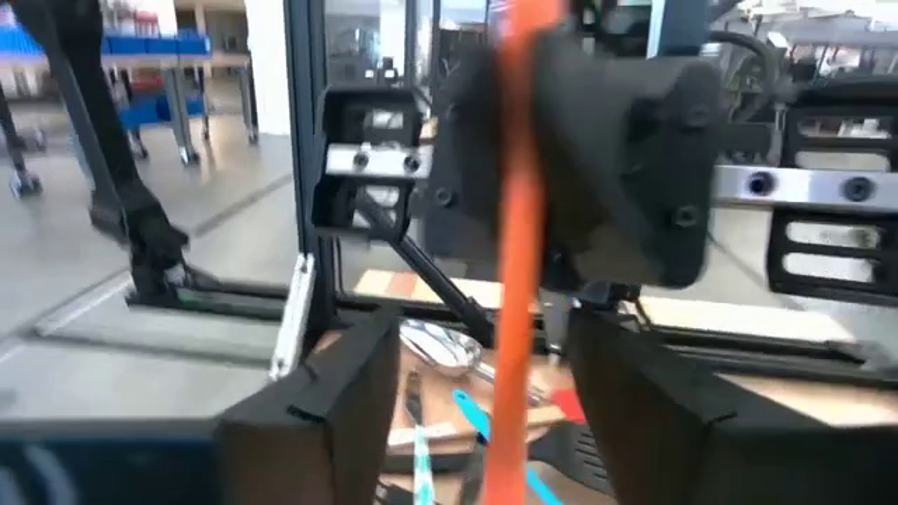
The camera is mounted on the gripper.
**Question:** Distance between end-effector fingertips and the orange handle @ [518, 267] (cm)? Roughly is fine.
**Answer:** 2 centimetres from the fingertips.

